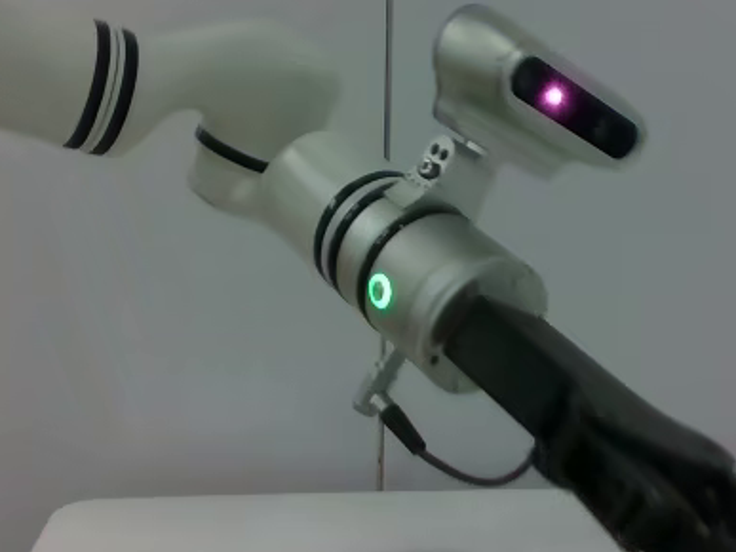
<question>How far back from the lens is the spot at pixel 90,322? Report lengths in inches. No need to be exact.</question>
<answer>30 inches</answer>
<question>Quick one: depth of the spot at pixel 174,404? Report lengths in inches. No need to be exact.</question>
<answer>30 inches</answer>
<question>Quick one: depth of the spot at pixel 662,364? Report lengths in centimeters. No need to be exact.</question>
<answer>81 centimeters</answer>
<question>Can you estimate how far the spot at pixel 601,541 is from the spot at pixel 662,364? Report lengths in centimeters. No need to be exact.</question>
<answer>14 centimeters</answer>
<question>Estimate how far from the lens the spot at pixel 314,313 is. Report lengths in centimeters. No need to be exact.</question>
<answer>77 centimeters</answer>
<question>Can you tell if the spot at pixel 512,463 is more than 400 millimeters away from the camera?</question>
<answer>yep</answer>
